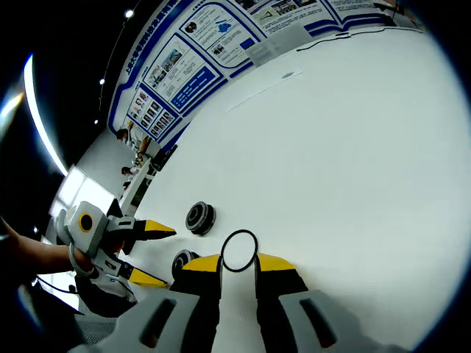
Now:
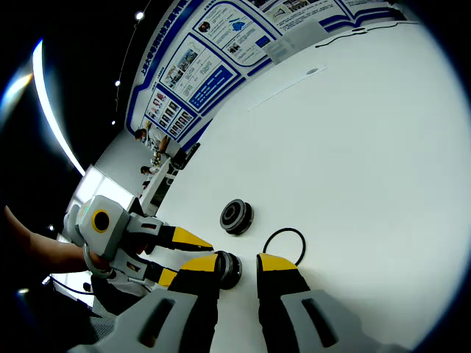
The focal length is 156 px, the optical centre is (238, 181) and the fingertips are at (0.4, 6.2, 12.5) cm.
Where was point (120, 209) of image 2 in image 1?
[100, 214]
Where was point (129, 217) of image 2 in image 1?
[108, 220]
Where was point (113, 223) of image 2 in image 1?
[95, 224]
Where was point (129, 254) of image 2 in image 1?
[108, 254]
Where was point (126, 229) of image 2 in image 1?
[106, 229]
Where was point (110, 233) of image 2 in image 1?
[93, 232]
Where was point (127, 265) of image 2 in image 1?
[105, 263]
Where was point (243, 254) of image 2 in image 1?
[205, 252]
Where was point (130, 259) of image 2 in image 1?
[108, 258]
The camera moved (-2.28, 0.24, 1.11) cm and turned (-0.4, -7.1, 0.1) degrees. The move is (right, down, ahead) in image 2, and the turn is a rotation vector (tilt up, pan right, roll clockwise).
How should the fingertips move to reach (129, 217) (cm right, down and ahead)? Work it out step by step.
Match in image 1: (108, 220)
Lens distortion: too large to triangulate
Depth ≈ 17.6 cm
Right of the camera ≈ -15.3 cm
Down from the camera ≈ 5.0 cm
Offset = (right, down, depth) - fingertips = (-15.3, 5.0, 17.6) - (0.4, 6.2, 12.5) = (-15.7, -1.2, 5.1) cm
Between the fingers? no
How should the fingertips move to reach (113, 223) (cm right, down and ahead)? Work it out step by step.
Match in image 1: (95, 224)
Lens distortion: too large to triangulate
Depth ≈ 14.0 cm
Right of the camera ≈ -15.3 cm
Down from the camera ≈ 5.1 cm
Offset = (right, down, depth) - fingertips = (-15.3, 5.1, 14.0) - (0.4, 6.2, 12.5) = (-15.7, -1.1, 1.5) cm
Between the fingers? no
